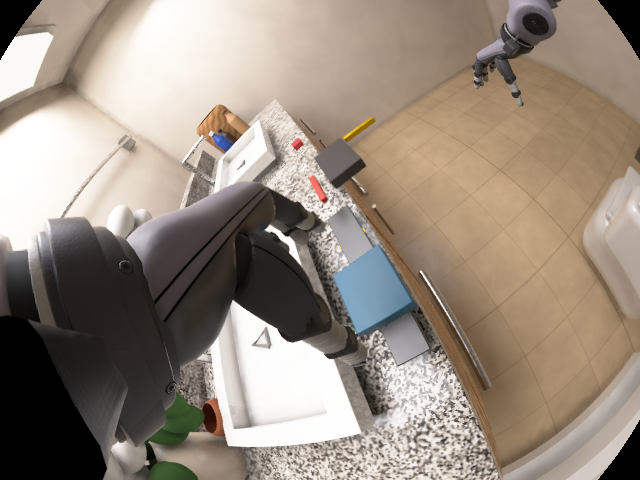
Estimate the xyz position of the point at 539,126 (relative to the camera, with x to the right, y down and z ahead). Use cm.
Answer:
(170.5, -88.2, 93.6)

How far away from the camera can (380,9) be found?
107.1cm

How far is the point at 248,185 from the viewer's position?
0.346ft

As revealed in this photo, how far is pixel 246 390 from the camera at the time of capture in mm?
392

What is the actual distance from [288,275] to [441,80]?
2686 mm

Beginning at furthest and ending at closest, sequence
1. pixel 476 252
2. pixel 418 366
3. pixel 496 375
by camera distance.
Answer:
pixel 476 252
pixel 496 375
pixel 418 366

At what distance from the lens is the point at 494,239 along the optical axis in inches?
39.06

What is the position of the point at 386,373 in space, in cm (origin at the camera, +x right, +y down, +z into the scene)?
(10.4, 20.9, 29.2)

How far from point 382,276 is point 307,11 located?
192.0 cm

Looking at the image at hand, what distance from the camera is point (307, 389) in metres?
0.322

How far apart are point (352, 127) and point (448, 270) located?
154.0 cm

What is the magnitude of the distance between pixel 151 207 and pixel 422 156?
1980 mm

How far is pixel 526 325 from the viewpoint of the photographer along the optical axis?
2.320ft

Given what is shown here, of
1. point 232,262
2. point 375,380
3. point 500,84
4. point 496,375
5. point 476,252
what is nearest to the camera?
point 232,262

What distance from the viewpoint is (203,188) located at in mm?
1170

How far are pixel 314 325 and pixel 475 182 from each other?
156.3cm

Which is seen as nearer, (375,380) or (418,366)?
(418,366)

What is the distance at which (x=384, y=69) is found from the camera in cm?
152.4

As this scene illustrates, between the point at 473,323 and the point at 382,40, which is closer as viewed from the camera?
the point at 473,323

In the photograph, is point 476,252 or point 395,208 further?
point 395,208

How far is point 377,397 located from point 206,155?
172.4cm

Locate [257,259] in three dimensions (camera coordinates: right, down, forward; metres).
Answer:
(-0.022, 0.007, 0.075)

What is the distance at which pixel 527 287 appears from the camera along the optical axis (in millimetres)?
777
